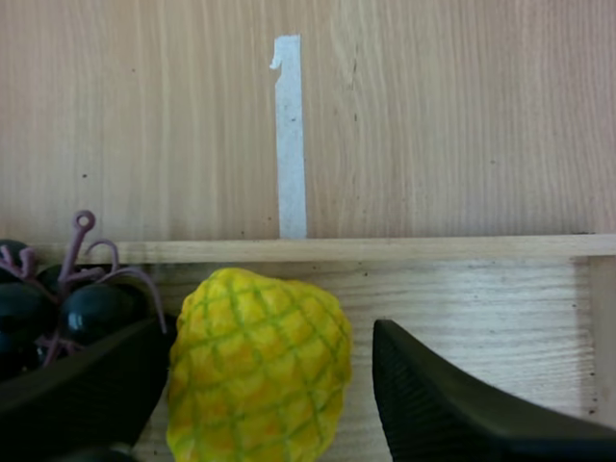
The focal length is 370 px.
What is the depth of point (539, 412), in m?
0.062
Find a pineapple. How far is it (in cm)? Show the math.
Pixel: (262, 348)
Endpoints: (171, 363), (351, 371)
Size in pixels = √((351 − 171)² + (371 − 363)²) = 180 px
Actual size ≈ 5.3 cm
Depth = focal length × actual size ÷ size in pixels = 370 × 5.3 ÷ 180 = 10.9 cm
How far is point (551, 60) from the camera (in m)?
0.163
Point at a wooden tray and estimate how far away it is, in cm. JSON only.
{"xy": [518, 310], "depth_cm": 15.2}
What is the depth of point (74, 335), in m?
0.117
